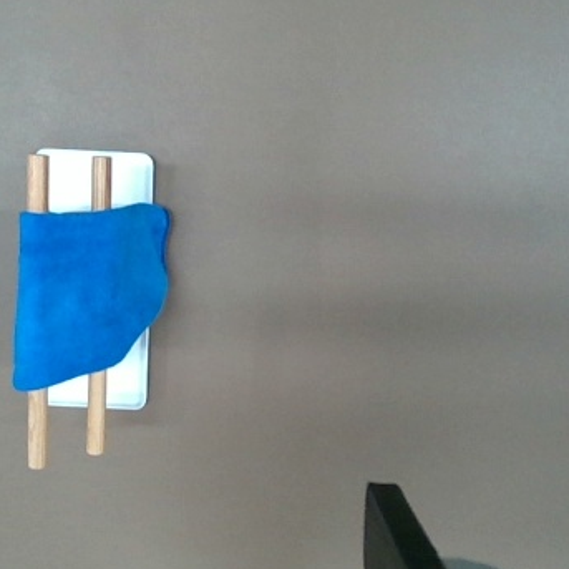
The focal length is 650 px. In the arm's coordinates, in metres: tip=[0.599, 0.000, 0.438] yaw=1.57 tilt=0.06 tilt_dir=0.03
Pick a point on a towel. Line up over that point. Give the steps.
Towel: at (90, 264)
Going straight down, the gripper lands at: (204, 278)
Gap right in the image ≈ -0.081 m
Gap up in the image ≈ 0.029 m
Image right, in the arm's axes = (cos(yaw), sin(yaw)) = (cos(1.57), sin(1.57)) = (0.001, 1.000)
Image up, in the arm's axes = (-sin(yaw), cos(yaw)) = (-1.000, 0.001)
Move = gap right × image right + gap up × image up = -0.081 × (0.001, 1.000) + 0.029 × (-1.000, 0.001) = (-0.029, -0.081) m
New position = tip + move = (0.599, 0.000) + (-0.029, -0.081) = (0.570, -0.081) m
Length of the move = √((-0.029)² + (-0.081)²) = 0.086 m
Lined up to begin with (within 0.02 m)? 0.086 ≥ 0.02, so no
